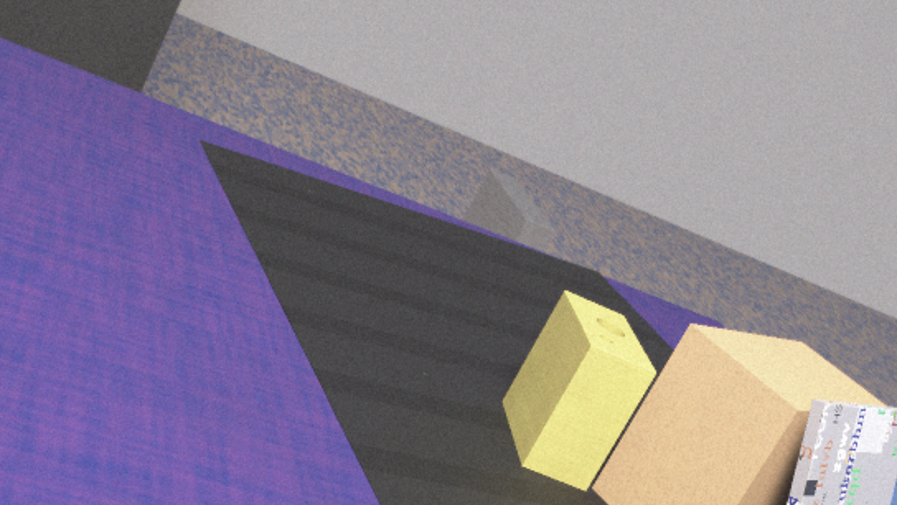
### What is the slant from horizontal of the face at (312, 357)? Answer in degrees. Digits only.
3

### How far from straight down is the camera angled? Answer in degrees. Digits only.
73

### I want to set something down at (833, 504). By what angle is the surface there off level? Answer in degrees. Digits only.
70

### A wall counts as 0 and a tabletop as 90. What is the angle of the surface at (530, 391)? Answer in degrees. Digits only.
0

